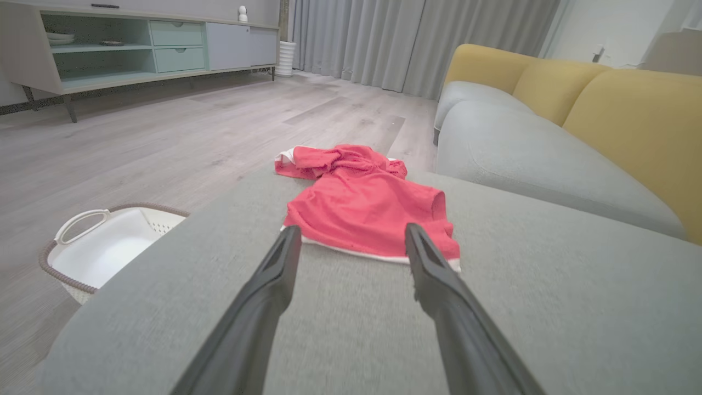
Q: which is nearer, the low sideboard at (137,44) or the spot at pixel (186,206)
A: spot at pixel (186,206)
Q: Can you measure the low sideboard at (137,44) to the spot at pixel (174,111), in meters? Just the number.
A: 0.425
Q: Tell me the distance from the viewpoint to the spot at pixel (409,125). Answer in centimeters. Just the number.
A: 225.4
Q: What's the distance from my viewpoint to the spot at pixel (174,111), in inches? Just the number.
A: 65.0
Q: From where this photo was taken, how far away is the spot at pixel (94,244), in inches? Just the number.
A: 22.1
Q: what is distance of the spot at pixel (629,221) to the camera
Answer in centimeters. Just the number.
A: 60.4
